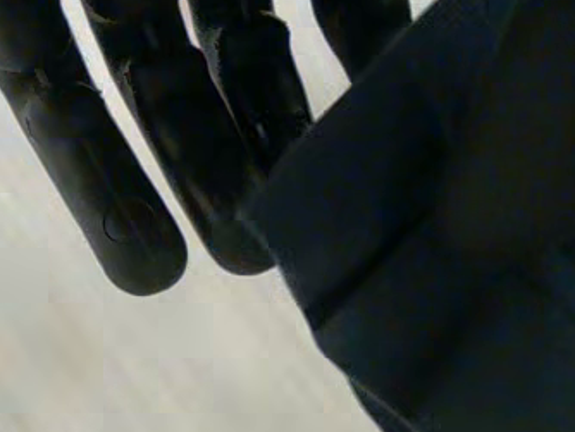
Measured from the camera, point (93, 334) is 570 millimetres away.
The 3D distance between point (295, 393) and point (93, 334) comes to 178 millimetres.
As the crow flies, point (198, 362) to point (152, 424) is 64 millimetres.
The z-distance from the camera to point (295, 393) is 578 millimetres.
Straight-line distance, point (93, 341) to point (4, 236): 115 millimetres.
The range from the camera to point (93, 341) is 569 millimetres.
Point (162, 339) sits 575 millimetres from the camera.
